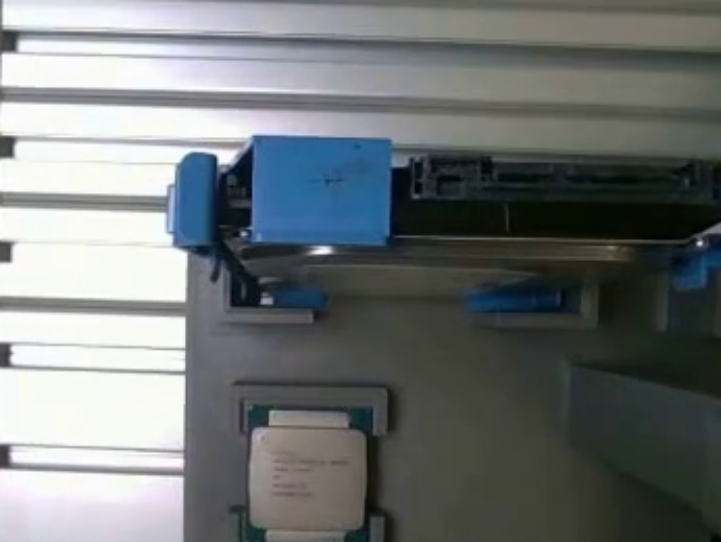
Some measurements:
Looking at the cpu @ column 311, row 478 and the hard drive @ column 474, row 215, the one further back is the cpu.
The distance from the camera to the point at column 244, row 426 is 30 cm.
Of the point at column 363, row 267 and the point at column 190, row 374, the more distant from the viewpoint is the point at column 190, row 374.
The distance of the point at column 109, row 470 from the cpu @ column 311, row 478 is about 8 cm.
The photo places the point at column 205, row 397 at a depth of 30 cm.
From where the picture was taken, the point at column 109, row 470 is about 31 cm away.
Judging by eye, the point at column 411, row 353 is 31 cm from the camera.
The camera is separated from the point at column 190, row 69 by 31 cm.
